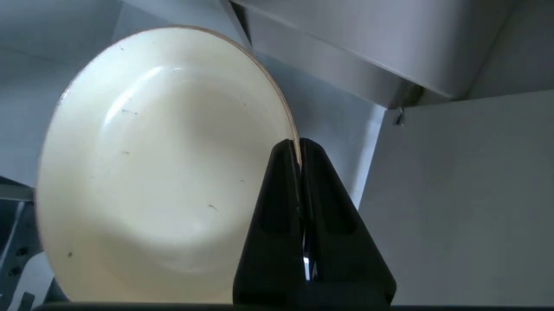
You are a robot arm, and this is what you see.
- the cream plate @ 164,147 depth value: 247 millimeters
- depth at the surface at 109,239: 240 millimeters
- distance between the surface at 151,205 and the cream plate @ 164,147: 52 millimeters
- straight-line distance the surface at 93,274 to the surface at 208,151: 131 millimeters
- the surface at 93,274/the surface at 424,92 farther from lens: The surface at 424,92
